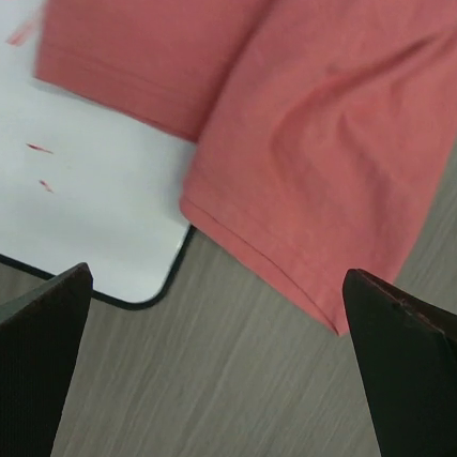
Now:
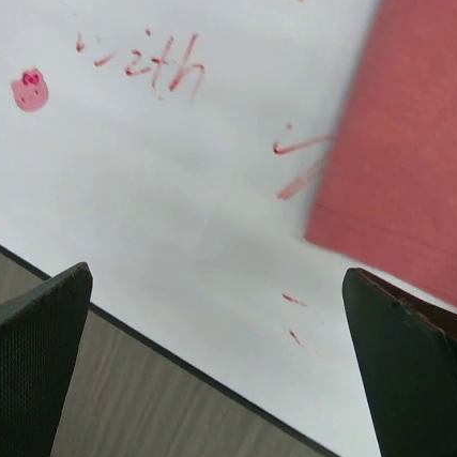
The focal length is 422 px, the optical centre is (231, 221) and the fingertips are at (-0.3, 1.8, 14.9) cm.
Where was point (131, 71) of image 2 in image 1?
out of view
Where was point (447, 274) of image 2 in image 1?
[163, 105]
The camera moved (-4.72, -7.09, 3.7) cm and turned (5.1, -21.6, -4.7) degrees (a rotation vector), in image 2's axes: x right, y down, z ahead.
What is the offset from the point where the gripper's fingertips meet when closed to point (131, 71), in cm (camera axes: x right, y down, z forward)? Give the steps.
In image 1: out of view, so can't triangulate
Depth ≈ 25.1 cm
Right of the camera = (x − centre x) × depth / focal length = (131 − 231) × 25.1 / 422 = -5.9 cm
Down from the camera = (y − centre y) × depth / focal length = (71 − 221) × 25.1 / 422 = -8.9 cm
From the fingertips = (right, down, depth) − fingertips = (-5.9, -8.9, 25.1) − (-0.3, 1.8, 14.9) = (-5.6, -10.7, 10.2) cm
If I closed now, would that point be between the fingertips? no
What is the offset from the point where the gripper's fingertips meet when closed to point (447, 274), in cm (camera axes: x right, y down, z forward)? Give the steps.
In image 1: (163, 105)
Lens distortion: small
Corrected for the turn = (163, 105) rotated by (-5.1, 21.6, 4.7) degrees = (332, 145)
Shift in y = 145 − 274 = -129 px
Pixels from centre = 145 − 221 = -76 px
Depth = (focal length × move down − pixels from centre × move ahead) / shift = (422 × (-7.09) − (-76) × 3.7) / (-129) = (-2991.98 − (-281.2)) / (-129) = -2710.78 / (-129) = 21.0 cm
Right of the camera ≈ 10.9 cm
Down from the camera ≈ 2.7 cm
From the fingertips = (right, down, depth) − fingertips = (10.9, 2.7, 21.0) − (-0.3, 1.8, 14.9) = (11.2, 0.9, 6.1) cm
If I closed now, would that point be between the fingertips? no
